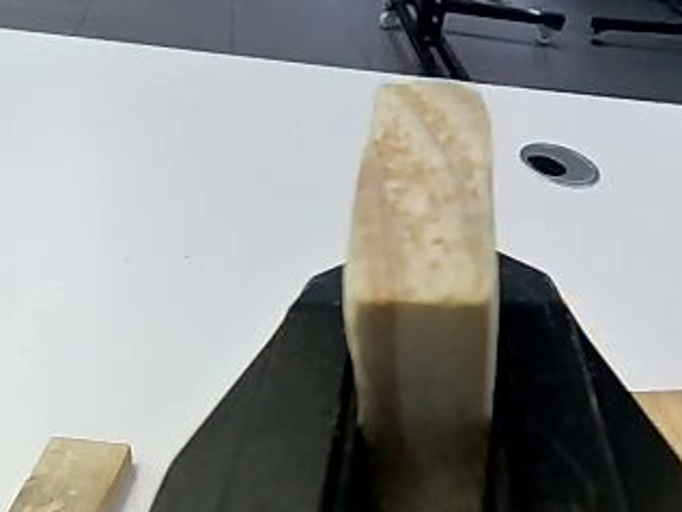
(1) the spot at pixel x=642, y=166 further from lens than the spot at pixel x=110, y=173
(Y/N)
Solution: Y.
(2) How far is the spot at pixel x=199, y=239 from the spot at pixel x=411, y=179?
Solution: 28.1 centimetres.
(3) quick check: the spot at pixel x=543, y=198 or the spot at pixel x=401, y=502 closer to cam?
Solution: The spot at pixel x=401, y=502.
(4) How far are the spot at pixel x=110, y=173 and the spot at pixel x=427, y=173 from each other?
Solution: 33.4 centimetres.
(5) How much distance lies between the spot at pixel x=543, y=198 and the spot at pixel x=401, y=502, point to point?
Solution: 36.0 centimetres.
(6) From the camera, how far is the spot at pixel x=427, y=173?
Solution: 6.5 centimetres.
(7) In terms of depth, which comes first from the camera: the spot at pixel x=411, y=179 or the spot at pixel x=199, y=239?
Solution: The spot at pixel x=411, y=179.
